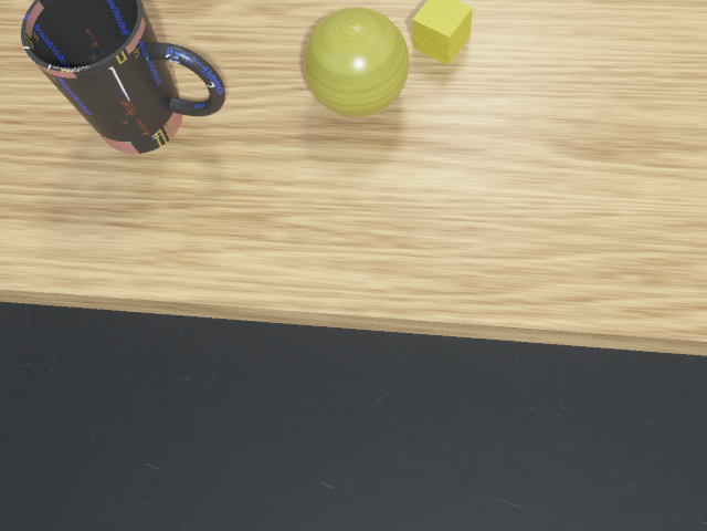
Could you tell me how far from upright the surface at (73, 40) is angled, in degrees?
approximately 4°
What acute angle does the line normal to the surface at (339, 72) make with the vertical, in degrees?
approximately 49°
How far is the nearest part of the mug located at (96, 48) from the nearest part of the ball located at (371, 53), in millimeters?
approximately 50 mm
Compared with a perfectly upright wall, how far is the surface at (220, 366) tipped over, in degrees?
approximately 90°
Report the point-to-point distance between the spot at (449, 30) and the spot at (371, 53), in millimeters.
approximately 71 mm
